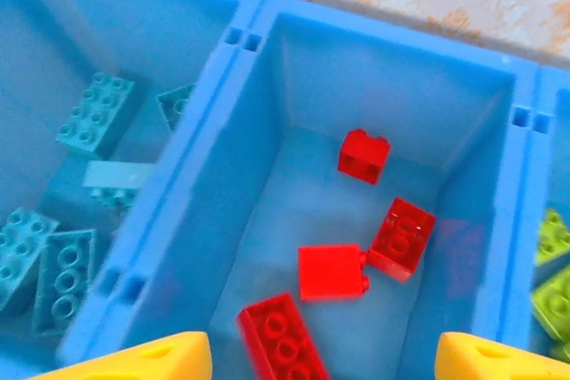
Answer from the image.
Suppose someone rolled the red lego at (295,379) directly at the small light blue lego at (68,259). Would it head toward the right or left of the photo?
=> left
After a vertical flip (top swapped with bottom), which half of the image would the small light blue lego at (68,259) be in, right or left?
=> left
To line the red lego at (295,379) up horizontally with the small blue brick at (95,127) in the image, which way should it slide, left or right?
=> left
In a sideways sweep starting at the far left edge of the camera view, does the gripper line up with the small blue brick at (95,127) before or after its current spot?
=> before
